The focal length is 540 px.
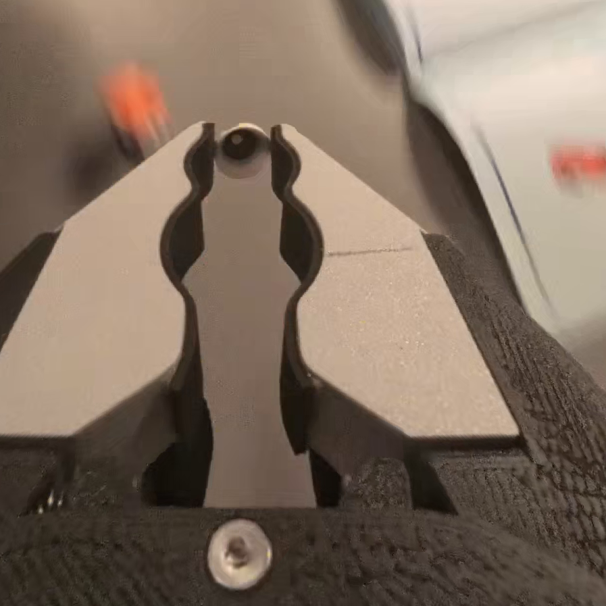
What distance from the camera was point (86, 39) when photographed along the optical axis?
20.6 centimetres

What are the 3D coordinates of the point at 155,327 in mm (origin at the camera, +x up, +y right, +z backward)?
(-3, -22, -79)

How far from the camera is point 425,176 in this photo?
0.225m

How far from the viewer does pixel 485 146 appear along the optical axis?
21.2 cm

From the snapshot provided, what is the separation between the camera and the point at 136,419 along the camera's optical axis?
7.1 cm

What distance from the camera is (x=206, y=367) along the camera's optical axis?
207mm

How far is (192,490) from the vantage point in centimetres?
20.5

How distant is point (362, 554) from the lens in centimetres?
5.8

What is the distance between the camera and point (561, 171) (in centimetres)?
21.9

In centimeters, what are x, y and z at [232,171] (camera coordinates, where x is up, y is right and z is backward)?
(3.8, -2.0, -14.8)

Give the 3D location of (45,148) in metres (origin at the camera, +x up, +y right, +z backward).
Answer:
(0.062, -0.104, -0.201)

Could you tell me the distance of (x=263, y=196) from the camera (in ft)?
0.701
